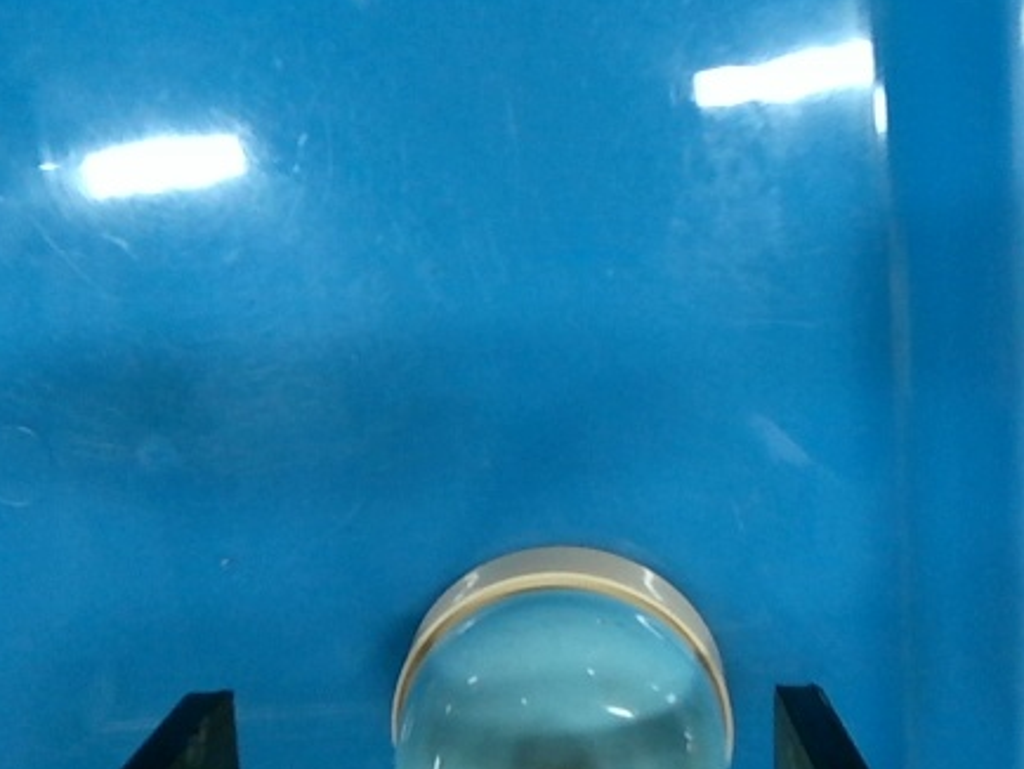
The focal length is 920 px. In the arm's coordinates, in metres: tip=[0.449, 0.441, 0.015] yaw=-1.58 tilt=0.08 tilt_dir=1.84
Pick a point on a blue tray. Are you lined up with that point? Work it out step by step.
Blue tray: pixel (340, 208)
Going straight down, the gripper lands at: (504, 703)
Gap right in the image ≈ -0.031 m
Gap up in the image ≈ 0.089 m
Image right, in the arm's axes = (cos(yaw), sin(yaw)) = (cos(-1.58), sin(-1.58)) = (-0.009, -1.000)
Image up, in the arm's axes = (-sin(yaw), cos(yaw)) = (1.000, -0.009)
Move = gap right * image right + gap up * image up = -0.031 * (-0.009, -1.000) + 0.089 * (1.000, -0.009) = (0.089, 0.030) m
Goal = tip + move = (0.449, 0.441) + (0.089, 0.030) = (0.538, 0.471) m
Distance to move = sqrt(0.089^2 + 0.030^2) = 0.094 m
Lined up (within 0.02 m)? 0.094 >= 0.02, so no
